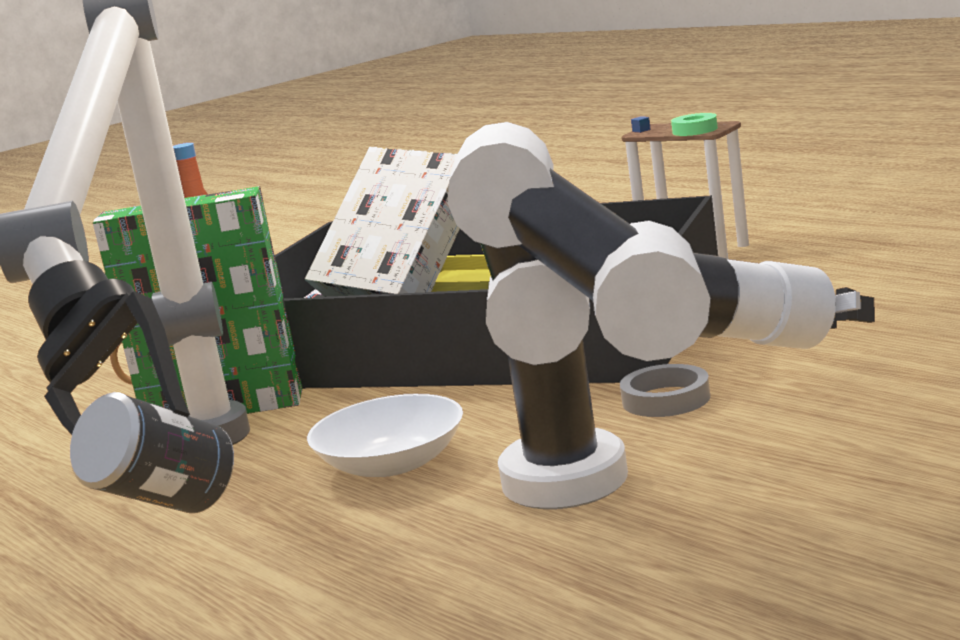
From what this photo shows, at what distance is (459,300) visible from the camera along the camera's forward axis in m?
1.643

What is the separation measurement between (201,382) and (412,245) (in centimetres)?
32.9

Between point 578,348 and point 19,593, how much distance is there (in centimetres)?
58.7

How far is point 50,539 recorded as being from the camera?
1432mm

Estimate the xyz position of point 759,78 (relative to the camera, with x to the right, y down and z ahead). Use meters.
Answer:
(0.718, -0.621, 3.525)

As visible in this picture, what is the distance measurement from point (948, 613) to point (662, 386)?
57.1 centimetres

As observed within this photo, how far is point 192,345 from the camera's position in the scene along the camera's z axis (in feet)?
5.174

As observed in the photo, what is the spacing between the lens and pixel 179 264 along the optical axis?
155.3 cm

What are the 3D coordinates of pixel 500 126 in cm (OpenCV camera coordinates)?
(1.9, -18.3, 129.6)

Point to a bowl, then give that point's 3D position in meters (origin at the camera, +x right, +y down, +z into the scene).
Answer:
[386,434], at (-0.105, 0.128, 1.537)

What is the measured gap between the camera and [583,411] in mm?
1321

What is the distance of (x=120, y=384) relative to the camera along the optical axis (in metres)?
1.901

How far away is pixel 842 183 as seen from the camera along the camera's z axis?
2348mm

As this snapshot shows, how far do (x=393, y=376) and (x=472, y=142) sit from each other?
20.12 inches

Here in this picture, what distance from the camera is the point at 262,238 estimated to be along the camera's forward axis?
5.381 ft

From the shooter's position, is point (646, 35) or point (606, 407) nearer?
point (606, 407)

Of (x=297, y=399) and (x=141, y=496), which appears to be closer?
(x=141, y=496)

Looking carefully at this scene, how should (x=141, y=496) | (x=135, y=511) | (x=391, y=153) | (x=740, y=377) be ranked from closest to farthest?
(x=141, y=496) < (x=135, y=511) < (x=740, y=377) < (x=391, y=153)
